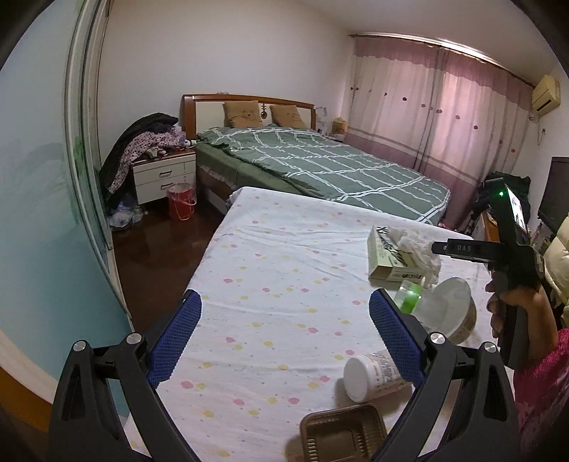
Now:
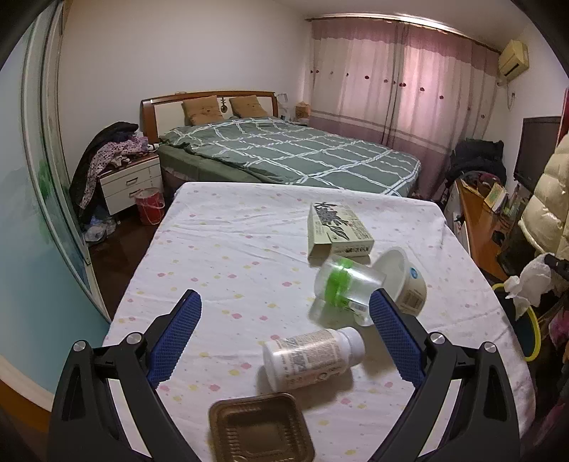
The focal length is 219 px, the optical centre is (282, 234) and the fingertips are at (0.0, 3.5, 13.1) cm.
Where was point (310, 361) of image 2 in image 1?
[395, 373]
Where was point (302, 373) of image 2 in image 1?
[389, 383]
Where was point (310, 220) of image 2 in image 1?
[371, 242]
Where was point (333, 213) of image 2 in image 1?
[393, 238]
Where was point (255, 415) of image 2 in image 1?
[335, 425]
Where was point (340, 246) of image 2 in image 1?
[399, 271]
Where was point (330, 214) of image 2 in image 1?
[390, 239]
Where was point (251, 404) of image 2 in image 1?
[338, 415]
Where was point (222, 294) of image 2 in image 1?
[296, 307]
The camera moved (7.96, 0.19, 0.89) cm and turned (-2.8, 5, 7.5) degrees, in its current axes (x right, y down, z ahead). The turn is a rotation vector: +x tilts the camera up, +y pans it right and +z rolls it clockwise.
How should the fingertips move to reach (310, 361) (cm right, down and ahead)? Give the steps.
In image 1: (395, 373)
Lens distortion: too large to triangulate
Depth by eye ≈ 15.2 cm
Right of the camera ≈ 2.2 cm
Down from the camera ≈ 10.2 cm
Offset = (right, down, depth) - fingertips = (2.2, 10.2, 15.2) - (0.0, 3.5, 13.1) = (2.2, 6.7, 2.1) cm
Between the fingers? no
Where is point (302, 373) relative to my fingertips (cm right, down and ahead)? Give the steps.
In image 1: (389, 383)
Lens distortion: too large to triangulate
Depth by eye ≈ 14.7 cm
Right of the camera ≈ 1.6 cm
Down from the camera ≈ 11.0 cm
Offset = (right, down, depth) - fingertips = (1.6, 11.0, 14.7) - (0.0, 3.5, 13.1) = (1.6, 7.5, 1.6) cm
Between the fingers? no
